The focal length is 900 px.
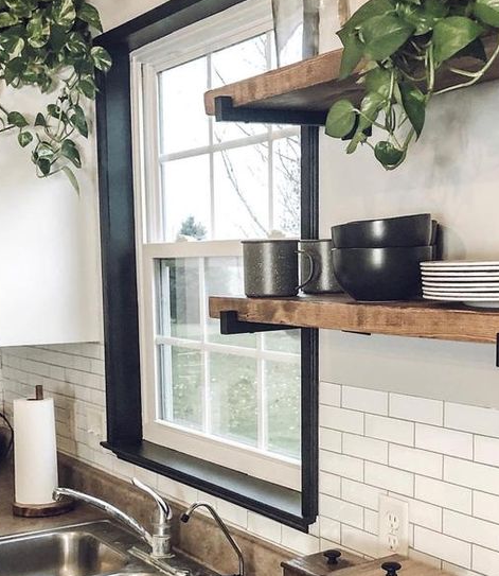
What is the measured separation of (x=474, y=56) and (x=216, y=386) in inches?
57.6

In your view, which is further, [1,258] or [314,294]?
[1,258]

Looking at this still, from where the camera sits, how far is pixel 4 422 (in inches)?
139

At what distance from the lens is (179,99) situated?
253 centimetres

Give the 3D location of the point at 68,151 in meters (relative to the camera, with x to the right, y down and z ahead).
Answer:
(-0.53, -0.40, 2.66)

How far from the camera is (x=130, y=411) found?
269 centimetres

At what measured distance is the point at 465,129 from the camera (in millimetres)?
1443

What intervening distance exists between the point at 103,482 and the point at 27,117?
1096 mm

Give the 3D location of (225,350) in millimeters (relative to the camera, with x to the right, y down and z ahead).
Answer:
(-64, 164, 2348)

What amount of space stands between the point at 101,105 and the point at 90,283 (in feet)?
1.75

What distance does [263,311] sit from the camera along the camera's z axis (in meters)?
1.47

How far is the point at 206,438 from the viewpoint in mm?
2409

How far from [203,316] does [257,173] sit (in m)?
0.46

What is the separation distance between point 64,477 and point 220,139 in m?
1.28

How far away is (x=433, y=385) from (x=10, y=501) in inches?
69.4

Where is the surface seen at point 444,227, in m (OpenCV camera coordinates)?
(0.32, -0.10, 1.48)

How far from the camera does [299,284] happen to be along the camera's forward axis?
1.52 m

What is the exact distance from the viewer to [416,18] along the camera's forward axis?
1058 millimetres

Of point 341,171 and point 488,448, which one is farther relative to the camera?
point 341,171

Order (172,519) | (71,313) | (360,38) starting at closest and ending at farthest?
(360,38)
(172,519)
(71,313)

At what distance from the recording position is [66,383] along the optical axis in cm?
298

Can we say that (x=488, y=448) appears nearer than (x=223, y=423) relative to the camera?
Yes

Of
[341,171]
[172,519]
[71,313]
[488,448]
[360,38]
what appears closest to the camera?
[360,38]
